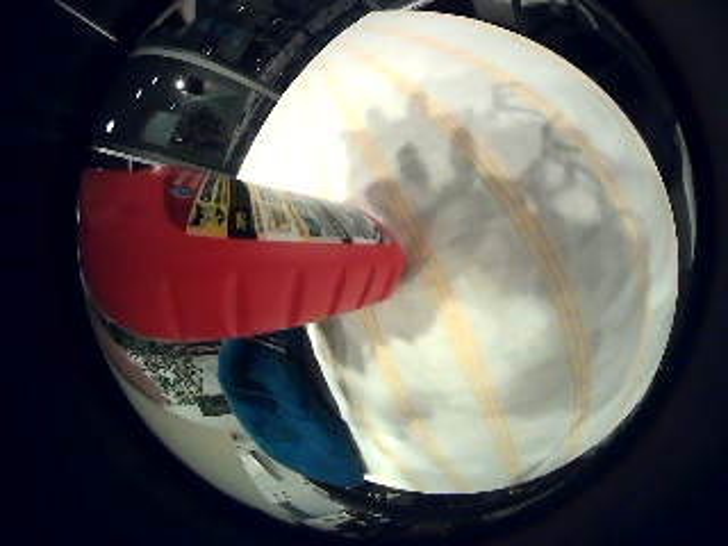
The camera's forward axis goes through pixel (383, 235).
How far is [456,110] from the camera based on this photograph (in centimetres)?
10.8

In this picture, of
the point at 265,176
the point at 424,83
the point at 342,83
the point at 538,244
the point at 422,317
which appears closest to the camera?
the point at 538,244

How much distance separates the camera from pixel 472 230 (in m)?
0.094

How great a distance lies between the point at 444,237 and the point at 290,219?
8.5cm

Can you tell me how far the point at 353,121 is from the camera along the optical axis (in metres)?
0.168

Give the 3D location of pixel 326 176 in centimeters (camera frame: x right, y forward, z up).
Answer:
(-6.7, 17.6, 5.5)

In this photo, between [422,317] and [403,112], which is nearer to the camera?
[422,317]

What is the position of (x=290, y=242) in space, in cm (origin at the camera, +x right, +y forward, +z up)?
(-3.5, 5.6, -0.5)

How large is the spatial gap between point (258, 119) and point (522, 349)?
4471mm

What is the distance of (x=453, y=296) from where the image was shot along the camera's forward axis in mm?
94

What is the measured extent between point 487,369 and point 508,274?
0.061 meters

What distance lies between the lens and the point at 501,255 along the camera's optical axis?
0.274 feet

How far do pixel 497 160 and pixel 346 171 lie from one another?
5.01 inches

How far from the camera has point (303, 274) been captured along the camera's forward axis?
0.054m

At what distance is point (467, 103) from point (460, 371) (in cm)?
18.6

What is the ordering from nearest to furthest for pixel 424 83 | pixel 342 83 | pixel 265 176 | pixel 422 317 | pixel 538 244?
pixel 538 244 < pixel 422 317 < pixel 424 83 < pixel 342 83 < pixel 265 176

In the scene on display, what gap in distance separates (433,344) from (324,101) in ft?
1.075

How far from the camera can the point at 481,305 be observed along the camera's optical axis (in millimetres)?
85

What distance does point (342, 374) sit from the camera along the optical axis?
0.424 feet

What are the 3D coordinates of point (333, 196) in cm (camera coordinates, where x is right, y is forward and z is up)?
(-5.4, 16.3, 3.0)

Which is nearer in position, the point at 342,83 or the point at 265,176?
the point at 342,83

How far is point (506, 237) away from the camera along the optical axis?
8.3 cm

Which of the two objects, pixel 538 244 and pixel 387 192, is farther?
pixel 387 192
